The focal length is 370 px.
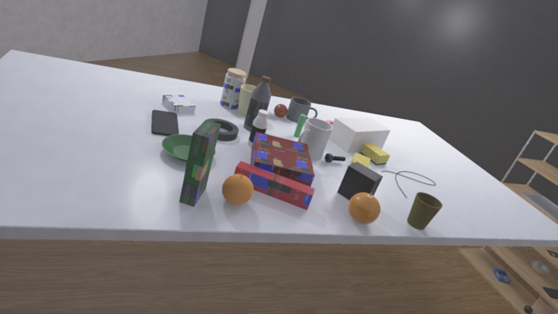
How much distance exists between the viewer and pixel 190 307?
1.482m

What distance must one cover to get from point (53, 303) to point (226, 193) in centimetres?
95.9

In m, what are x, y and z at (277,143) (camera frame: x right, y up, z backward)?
(-0.005, 0.040, -1.097)

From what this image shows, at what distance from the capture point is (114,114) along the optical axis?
1097 millimetres

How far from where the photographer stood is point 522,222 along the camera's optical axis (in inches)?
49.28

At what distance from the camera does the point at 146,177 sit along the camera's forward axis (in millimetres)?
869

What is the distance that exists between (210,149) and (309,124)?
0.450 meters

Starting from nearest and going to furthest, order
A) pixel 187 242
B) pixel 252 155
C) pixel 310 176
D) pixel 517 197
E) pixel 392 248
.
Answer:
pixel 310 176 < pixel 252 155 < pixel 517 197 < pixel 187 242 < pixel 392 248

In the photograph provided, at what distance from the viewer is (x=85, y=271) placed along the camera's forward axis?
58.65 inches

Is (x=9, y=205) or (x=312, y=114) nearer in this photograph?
(x=9, y=205)

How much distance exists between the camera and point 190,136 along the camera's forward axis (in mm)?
1067

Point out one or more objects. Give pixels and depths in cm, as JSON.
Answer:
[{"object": "box", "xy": [276, 185], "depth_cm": 93.3}, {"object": "bottle", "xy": [258, 101], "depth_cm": 121.7}, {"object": "ball", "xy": [280, 110], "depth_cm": 142.6}]

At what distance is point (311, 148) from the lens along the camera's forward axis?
1186 mm

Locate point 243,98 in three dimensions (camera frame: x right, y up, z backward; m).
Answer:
(-0.126, 0.209, -1.326)

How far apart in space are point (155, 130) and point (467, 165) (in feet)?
4.246

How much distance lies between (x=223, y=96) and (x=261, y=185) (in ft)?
1.800

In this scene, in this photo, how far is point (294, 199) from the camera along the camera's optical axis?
0.937 meters

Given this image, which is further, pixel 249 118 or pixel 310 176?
pixel 249 118
